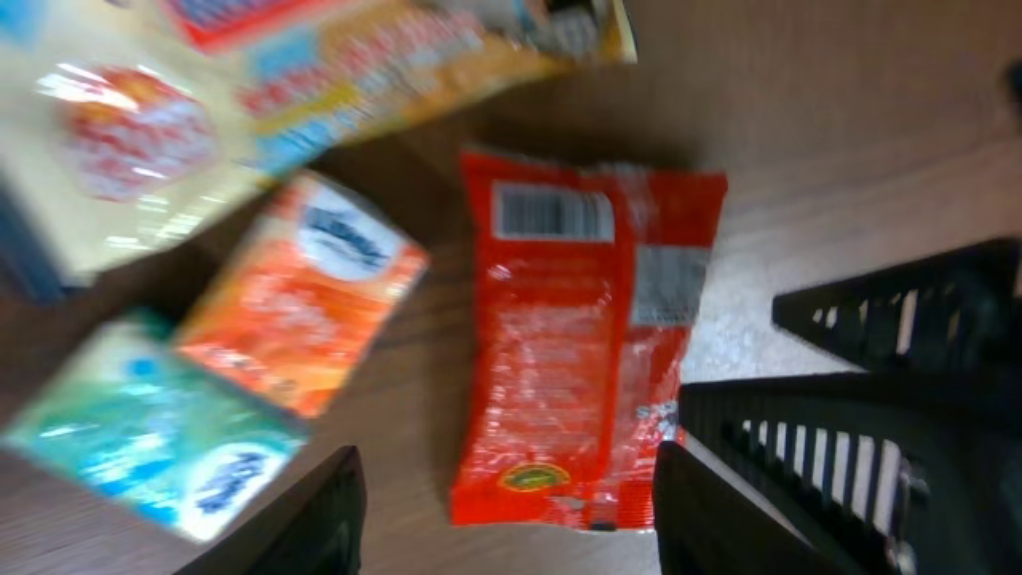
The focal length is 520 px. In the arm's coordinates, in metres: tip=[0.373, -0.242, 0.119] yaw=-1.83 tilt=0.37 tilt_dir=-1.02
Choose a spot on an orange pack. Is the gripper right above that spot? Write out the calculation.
Orange pack: at (594, 238)
Going straight down, the gripper lands at: (429, 312)
Offset right in the picture ≈ 0.058 m
Offset up in the picture ≈ 0.033 m
Picture right, in the arm's axes = (cos(yaw), sin(yaw)) = (cos(-1.83), sin(-1.83)) = (-0.256, -0.967)
Picture up, in the arm's axes = (-sin(yaw), cos(yaw)) = (0.967, -0.256)
Move = offset right × picture right + offset up × picture up = 0.058 × (-0.256, -0.967) + 0.033 × (0.967, -0.256) = (0.017, -0.065) m
New position = tip + move = (0.373, -0.242) + (0.017, -0.065) = (0.390, -0.307) m
Distance to move = √(0.017² + (-0.065)²) = 0.067 m
Lined up (within 0.02 m)? 0.067 ≥ 0.02, so no
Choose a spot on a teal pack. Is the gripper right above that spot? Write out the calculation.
Teal pack: at (139, 428)
Going straight down, the gripper lands at: (429, 312)
Offset right in the picture ≈ -0.100 m
Offset up in the picture ≈ -0.028 m
Picture right, in the arm's axes = (cos(yaw), sin(yaw)) = (cos(-1.83), sin(-1.83)) = (-0.256, -0.967)
Picture up, in the arm's axes = (-sin(yaw), cos(yaw)) = (0.967, -0.256)
Move = offset right × picture right + offset up × picture up = -0.100 × (-0.256, -0.967) + (-0.028) × (0.967, -0.256) = (-0.001, 0.104) m
New position = tip + move = (0.373, -0.242) + (-0.001, 0.104) = (0.372, -0.138) m
Distance to move = √((-0.001)² + 0.104²) = 0.104 m
Lined up (within 0.02 m)? 0.104 ≥ 0.02, so no
